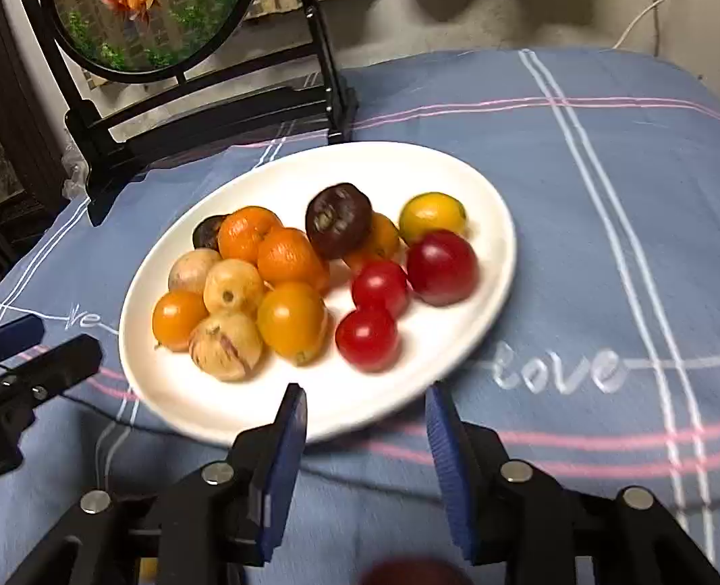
[INFO] true distance point (150, 276) to point (597, 4): 107.2 centimetres.
[INFO] point (150, 276) distance to camera: 28.0 centimetres.
[INFO] point (285, 96) distance from viewpoint: 41.6 centimetres.
[INFO] farther object (point (366, 499) | point (146, 142)): Point (146, 142).
[INFO] point (312, 182) z distance from camera: 32.9 centimetres.
[INFO] camera range to point (557, 283): 21.3 centimetres.
